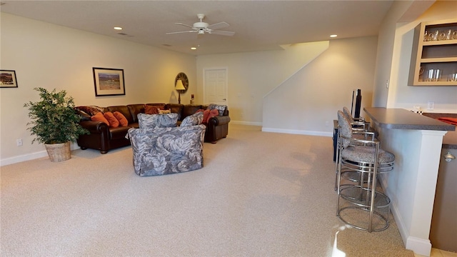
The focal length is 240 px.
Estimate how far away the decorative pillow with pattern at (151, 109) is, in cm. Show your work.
Edges: (144, 109), (158, 110)
True span ≈ 35.3 cm
Apparent span = √((158 - 144)² + (110 - 109)²) = 14 px
Depth = focal length × true span / apparent span = 240 × 35.3 / 14 = 605.1 cm
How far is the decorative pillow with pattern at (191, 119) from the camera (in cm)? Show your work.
Edges: (180, 124), (203, 117)
True span ≈ 37.8 cm
Apparent span = √((203 - 180)² + (124 - 117)²) = 24 px
Depth = focal length × true span / apparent span = 240 × 37.8 / 24 = 378.0 cm
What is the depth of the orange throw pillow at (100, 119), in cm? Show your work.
Edges: (91, 117), (109, 123)
True span ≈ 39.4 cm
Apparent span = √((109 - 91)² + (123 - 117)²) = 19 px
Depth = focal length × true span / apparent span = 240 × 39.4 / 19 = 497.7 cm
